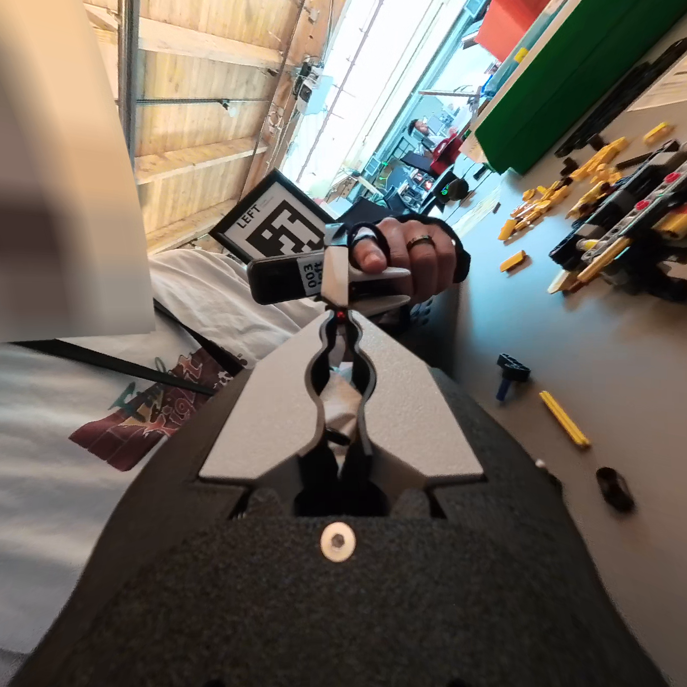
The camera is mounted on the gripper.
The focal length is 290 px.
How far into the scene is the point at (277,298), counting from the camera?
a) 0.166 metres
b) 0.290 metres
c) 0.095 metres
b
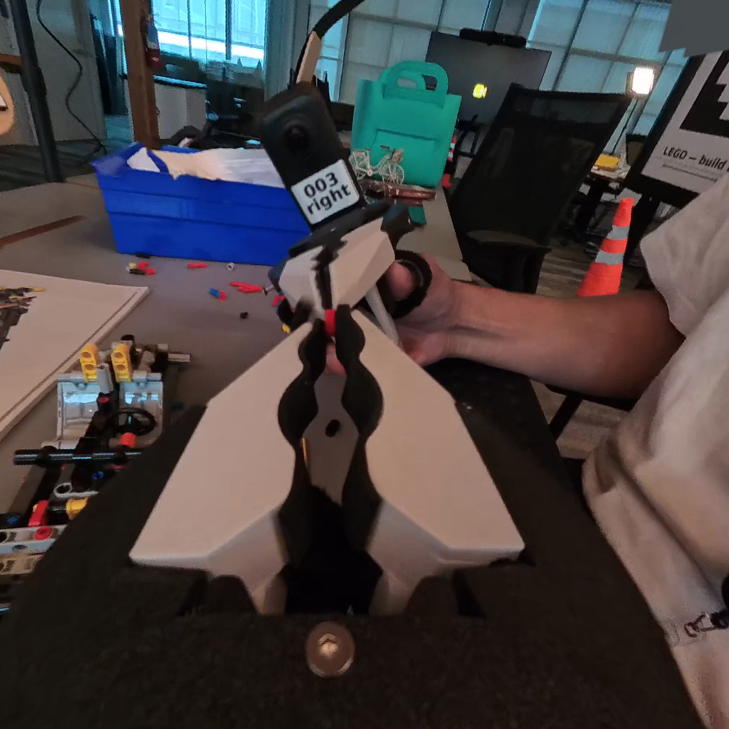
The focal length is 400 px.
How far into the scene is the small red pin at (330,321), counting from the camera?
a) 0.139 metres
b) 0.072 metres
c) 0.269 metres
a
